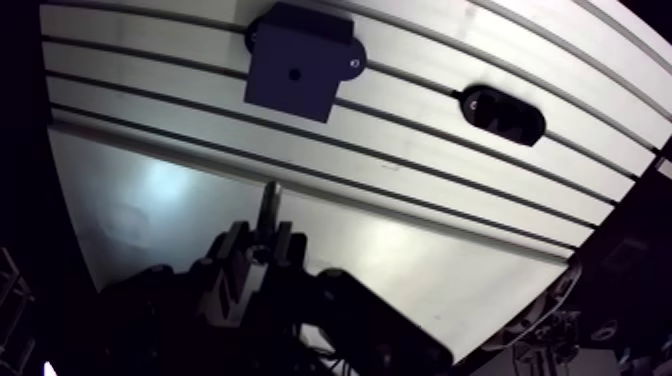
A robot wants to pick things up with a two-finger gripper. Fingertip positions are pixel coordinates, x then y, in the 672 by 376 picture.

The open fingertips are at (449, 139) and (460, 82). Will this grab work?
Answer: No

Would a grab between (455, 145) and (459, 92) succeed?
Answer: No

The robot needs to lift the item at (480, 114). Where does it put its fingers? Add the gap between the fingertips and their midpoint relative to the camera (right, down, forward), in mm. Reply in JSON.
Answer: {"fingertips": [[497, 142], [507, 85]], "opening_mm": 69, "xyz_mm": [177, -87, 363]}

